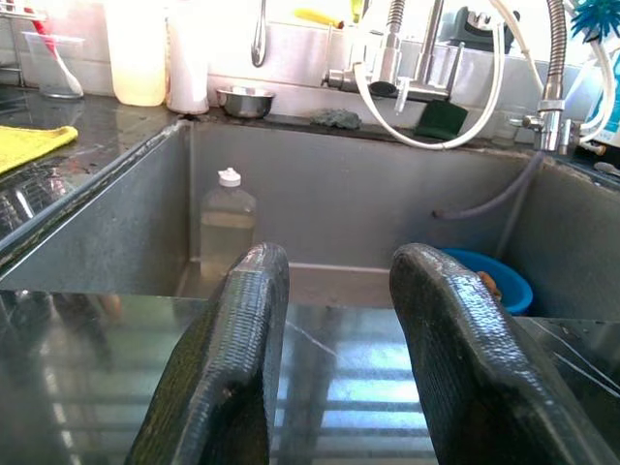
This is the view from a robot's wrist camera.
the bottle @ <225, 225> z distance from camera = 53 centimeters
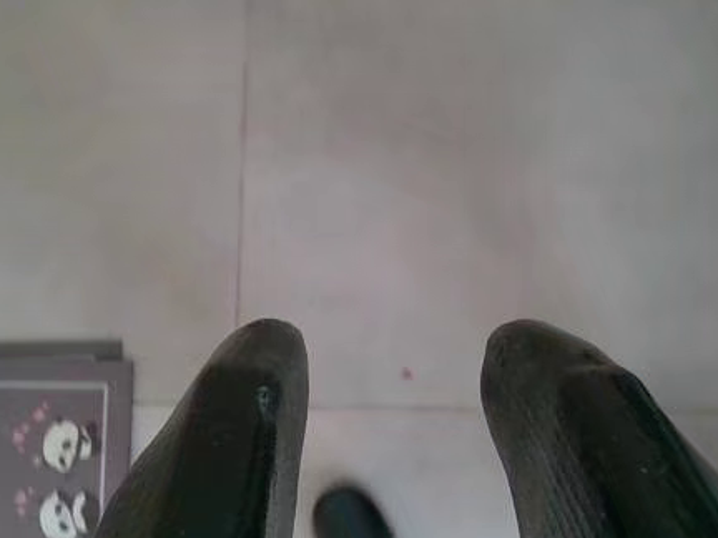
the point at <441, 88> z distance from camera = 70 centimeters
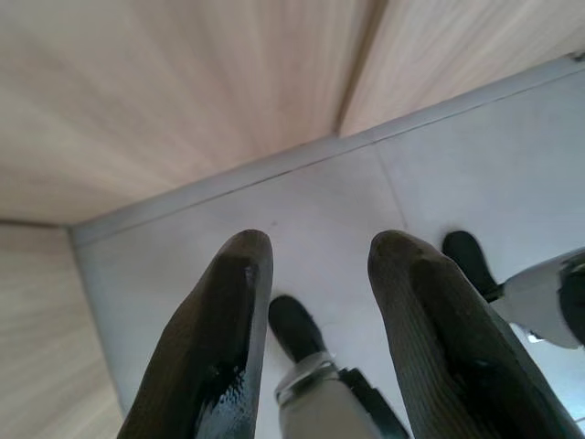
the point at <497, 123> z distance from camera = 66 centimeters
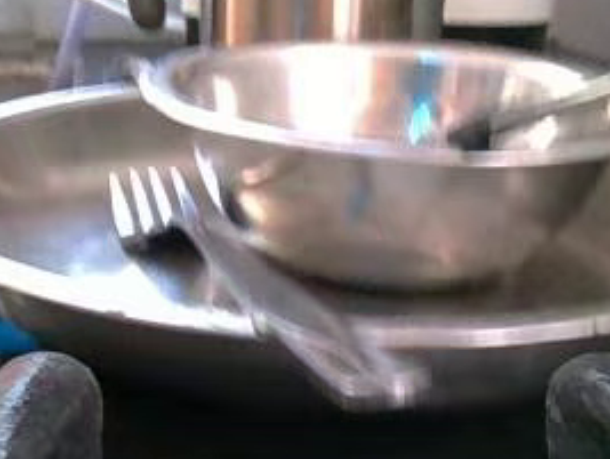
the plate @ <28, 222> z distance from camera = 23 centimeters
